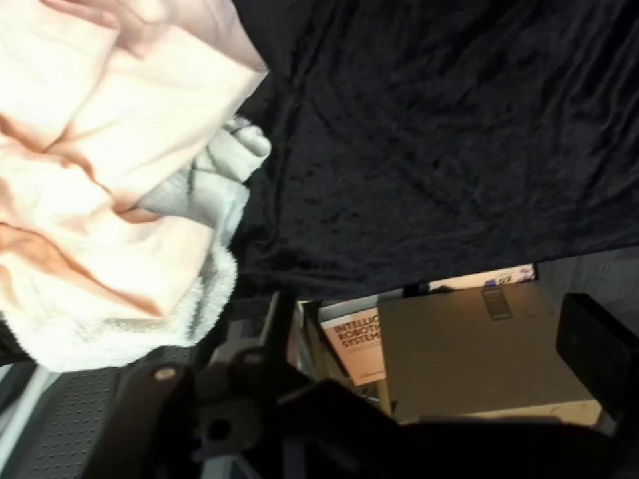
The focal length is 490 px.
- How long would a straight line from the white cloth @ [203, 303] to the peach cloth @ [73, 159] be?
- 134 millimeters
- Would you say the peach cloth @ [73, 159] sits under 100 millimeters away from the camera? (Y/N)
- N
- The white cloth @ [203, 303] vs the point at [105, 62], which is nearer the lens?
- The point at [105, 62]
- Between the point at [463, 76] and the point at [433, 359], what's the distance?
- 625 millimeters
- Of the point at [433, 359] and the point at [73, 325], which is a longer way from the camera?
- The point at [433, 359]
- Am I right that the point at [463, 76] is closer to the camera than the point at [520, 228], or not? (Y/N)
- Y
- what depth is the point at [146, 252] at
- 317 millimeters
